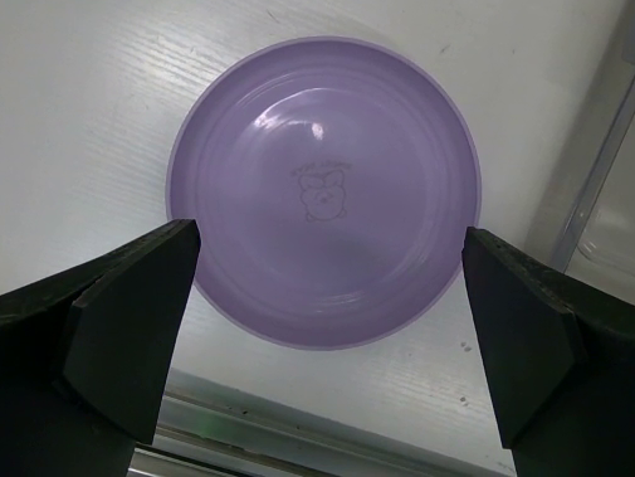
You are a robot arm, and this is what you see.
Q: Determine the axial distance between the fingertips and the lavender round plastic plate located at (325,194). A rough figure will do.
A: Around 120 mm
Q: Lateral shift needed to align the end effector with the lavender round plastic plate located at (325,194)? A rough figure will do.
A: Left: 10 mm
